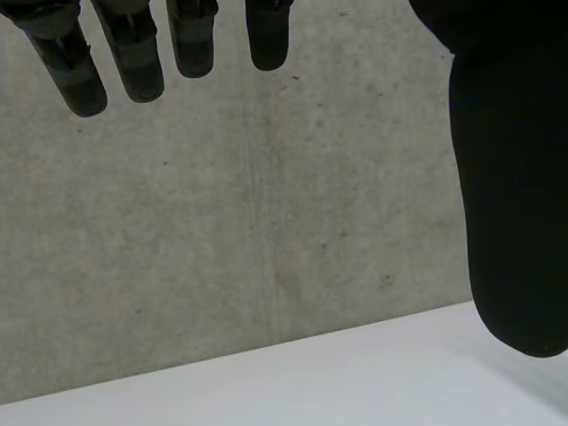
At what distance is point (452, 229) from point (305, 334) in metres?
0.329

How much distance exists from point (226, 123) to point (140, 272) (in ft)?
0.849

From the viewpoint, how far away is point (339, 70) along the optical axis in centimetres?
73.7

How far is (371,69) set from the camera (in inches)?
29.57

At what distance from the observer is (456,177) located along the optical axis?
0.823 m

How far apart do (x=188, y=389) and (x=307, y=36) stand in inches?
21.79

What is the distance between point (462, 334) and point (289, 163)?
39.0 centimetres

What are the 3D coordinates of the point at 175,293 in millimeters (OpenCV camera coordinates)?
(-167, 125, 705)

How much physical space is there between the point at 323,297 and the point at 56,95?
1.654 ft

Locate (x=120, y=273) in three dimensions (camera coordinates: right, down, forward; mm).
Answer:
(-242, 91, 678)

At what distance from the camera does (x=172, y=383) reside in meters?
0.661

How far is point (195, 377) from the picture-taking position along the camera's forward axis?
0.670 meters

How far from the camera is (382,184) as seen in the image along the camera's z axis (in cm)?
78.2

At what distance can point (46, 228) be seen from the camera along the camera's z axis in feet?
2.109

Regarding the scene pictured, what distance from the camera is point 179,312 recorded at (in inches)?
27.91

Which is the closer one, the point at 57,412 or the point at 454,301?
the point at 57,412

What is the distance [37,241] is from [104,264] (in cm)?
9.4

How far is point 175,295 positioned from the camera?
2.313ft

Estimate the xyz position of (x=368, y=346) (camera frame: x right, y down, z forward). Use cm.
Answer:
(13.5, 21.2, 71.9)
